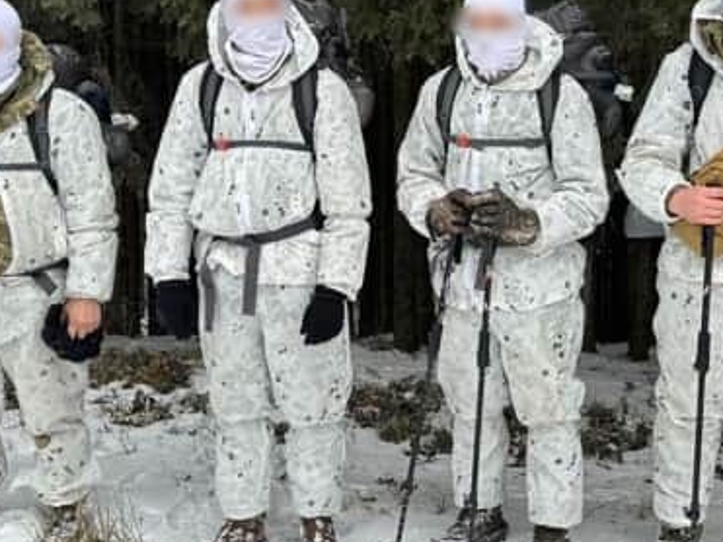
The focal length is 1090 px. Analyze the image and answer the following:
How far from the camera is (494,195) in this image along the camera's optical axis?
14.7ft

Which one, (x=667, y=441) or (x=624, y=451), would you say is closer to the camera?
(x=667, y=441)

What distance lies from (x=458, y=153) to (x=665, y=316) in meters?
1.13

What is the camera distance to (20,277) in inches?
194

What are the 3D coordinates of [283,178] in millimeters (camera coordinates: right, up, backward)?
(-334, 397, -4681)

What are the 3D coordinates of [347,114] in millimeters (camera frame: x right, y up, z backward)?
(-60, 683, -4743)

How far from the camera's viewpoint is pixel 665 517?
4807mm

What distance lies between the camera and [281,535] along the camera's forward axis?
5.37 metres

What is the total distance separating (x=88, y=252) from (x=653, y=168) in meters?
2.49

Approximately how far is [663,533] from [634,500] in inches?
47.1

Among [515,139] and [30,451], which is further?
[30,451]

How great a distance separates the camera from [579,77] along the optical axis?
15.9ft

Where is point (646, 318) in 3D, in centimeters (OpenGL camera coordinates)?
(317, -53, -1220)

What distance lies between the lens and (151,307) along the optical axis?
14.6m

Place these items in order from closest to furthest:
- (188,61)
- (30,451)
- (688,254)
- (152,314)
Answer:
(688,254), (30,451), (188,61), (152,314)

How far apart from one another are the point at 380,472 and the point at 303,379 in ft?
6.66

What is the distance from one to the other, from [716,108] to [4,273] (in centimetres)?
316

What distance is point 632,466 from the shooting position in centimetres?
697

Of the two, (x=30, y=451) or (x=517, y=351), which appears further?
(x=30, y=451)

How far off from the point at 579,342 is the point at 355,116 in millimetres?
1396

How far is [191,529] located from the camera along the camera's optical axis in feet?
18.0

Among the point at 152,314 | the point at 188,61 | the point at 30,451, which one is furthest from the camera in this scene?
the point at 152,314

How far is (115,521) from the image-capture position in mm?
5311
